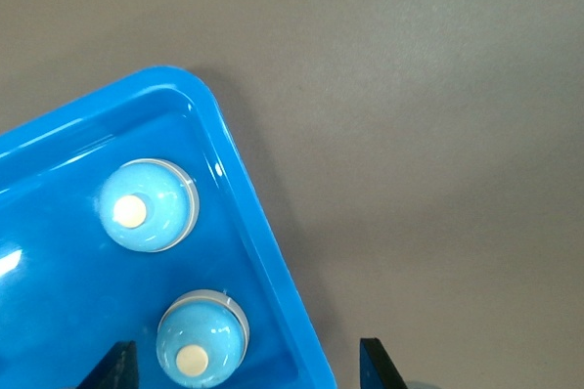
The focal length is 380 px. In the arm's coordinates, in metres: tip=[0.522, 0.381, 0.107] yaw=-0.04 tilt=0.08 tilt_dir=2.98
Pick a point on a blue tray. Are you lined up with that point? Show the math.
Blue tray: at (73, 294)
Where the gripper would land: (265, 287)
Offset right in the picture: about -0.145 m
Offset up in the picture: about -0.016 m
Picture right, in the arm's axes = (cos(yaw), sin(yaw)) = (cos(-0.04), sin(-0.04)) = (0.999, -0.040)
Picture up, in the arm's axes = (-sin(yaw), cos(yaw)) = (0.040, 0.999)
Move = offset right * picture right + offset up * picture up = -0.145 * (0.999, -0.040) + (-0.016) * (0.040, 0.999) = (-0.145, -0.010) m
Target = tip + move = (0.522, 0.381) + (-0.145, -0.010) = (0.377, 0.371) m
Length of the move = sqrt((-0.145)^2 + (-0.010)^2) = 0.145 m
Lined up (within 0.02 m)? 0.145 >= 0.02, so no
